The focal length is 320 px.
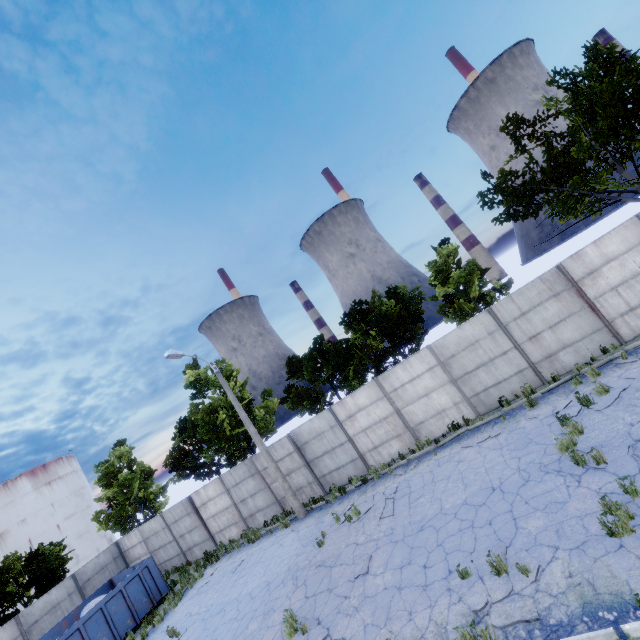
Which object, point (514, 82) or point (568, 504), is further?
point (514, 82)

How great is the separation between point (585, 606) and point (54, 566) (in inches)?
1223

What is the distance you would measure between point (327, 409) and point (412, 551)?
26.9 ft

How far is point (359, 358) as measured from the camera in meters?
19.3

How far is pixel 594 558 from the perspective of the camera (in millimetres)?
5543

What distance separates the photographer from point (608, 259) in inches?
467

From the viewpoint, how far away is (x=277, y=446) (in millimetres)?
17344

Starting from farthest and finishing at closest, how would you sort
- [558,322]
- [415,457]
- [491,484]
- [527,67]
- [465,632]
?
1. [527,67]
2. [415,457]
3. [558,322]
4. [491,484]
5. [465,632]

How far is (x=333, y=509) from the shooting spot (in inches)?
564

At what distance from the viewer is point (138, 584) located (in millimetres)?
16750

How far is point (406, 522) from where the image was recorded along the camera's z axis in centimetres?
1002

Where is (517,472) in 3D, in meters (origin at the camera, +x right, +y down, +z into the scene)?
(5.51, 4.25, 8.92)

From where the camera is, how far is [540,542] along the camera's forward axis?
255 inches

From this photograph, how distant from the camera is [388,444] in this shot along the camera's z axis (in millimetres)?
15359

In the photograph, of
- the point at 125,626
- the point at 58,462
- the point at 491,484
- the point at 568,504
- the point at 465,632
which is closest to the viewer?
the point at 465,632

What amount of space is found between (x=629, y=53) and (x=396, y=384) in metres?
120

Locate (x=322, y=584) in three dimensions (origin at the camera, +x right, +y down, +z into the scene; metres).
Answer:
(0.08, 8.07, 9.77)

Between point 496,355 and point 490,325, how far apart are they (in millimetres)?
1281

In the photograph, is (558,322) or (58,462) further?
(58,462)

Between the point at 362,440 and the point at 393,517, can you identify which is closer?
the point at 393,517

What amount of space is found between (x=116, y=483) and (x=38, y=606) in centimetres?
757

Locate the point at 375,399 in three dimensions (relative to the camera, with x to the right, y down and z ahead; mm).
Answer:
(2676, 3833, 15430)

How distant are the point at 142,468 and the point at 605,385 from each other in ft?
102
